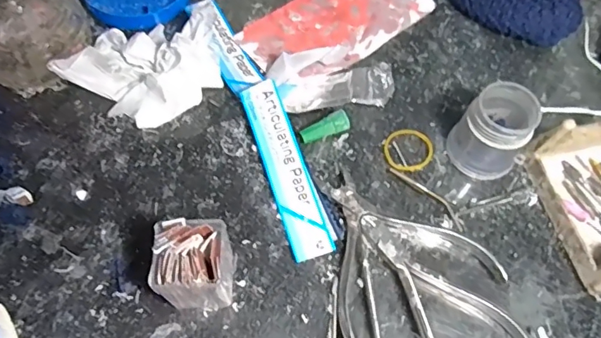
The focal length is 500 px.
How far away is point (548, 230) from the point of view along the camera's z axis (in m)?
0.31

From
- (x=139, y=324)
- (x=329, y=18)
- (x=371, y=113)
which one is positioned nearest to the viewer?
(x=139, y=324)

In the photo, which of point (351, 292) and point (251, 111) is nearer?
point (351, 292)

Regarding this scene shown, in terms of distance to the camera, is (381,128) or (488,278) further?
(381,128)

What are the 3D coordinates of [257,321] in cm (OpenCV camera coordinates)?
(-2.4, 8.4, 27.6)

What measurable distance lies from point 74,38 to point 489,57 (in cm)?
29.5

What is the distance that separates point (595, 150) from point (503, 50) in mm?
101

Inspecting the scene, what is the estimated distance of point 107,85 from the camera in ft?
1.11

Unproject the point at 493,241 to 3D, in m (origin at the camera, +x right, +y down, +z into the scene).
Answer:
(0.118, 0.044, 0.305)

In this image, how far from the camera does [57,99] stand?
0.34 metres

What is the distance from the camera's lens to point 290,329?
0.28 meters

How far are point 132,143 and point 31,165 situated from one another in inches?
2.50

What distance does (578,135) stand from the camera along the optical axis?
30.9 cm

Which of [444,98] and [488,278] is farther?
[444,98]

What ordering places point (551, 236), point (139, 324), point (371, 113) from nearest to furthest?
point (139, 324) < point (551, 236) < point (371, 113)

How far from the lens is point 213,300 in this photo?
277 millimetres

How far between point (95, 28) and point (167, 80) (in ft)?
0.32

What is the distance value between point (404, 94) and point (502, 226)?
0.11 m

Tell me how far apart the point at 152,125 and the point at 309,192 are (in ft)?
0.36

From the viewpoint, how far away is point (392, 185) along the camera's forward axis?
319 millimetres

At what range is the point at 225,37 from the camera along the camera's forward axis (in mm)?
368

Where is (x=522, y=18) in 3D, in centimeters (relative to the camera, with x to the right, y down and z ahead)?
(16.1, -10.9, 36.1)

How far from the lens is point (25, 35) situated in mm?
307
